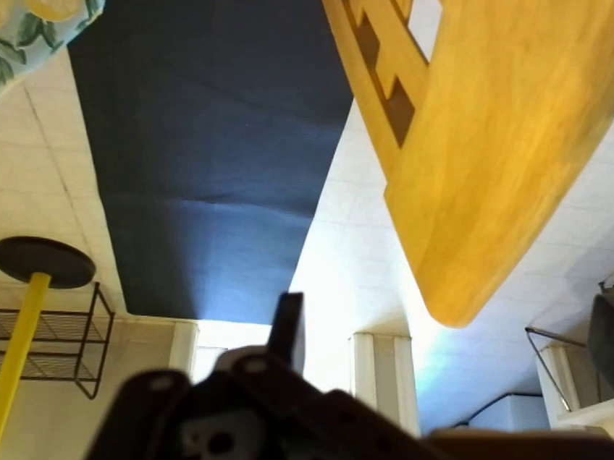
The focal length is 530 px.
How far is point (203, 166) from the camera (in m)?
1.651
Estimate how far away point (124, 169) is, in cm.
165.6
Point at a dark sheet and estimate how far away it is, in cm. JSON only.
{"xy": [216, 95], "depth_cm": 141.3}
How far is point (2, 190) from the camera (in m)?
1.749
